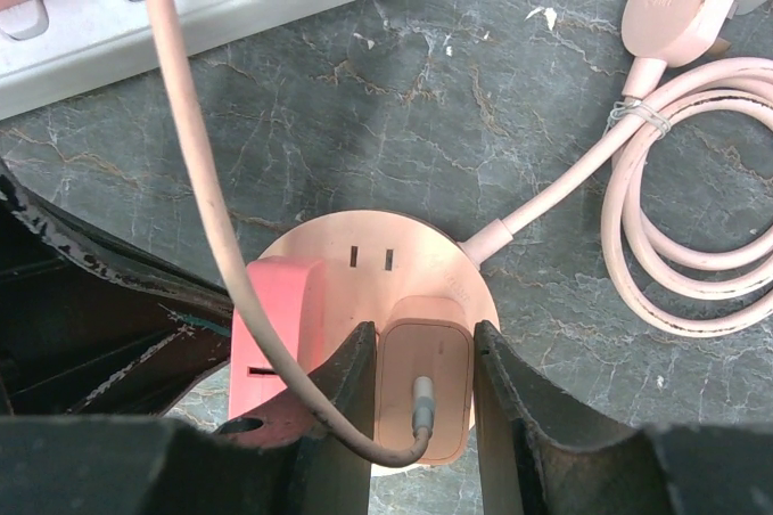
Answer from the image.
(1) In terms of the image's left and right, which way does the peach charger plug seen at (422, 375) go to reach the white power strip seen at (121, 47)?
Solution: left
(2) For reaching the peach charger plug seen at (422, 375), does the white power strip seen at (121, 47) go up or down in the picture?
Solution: down
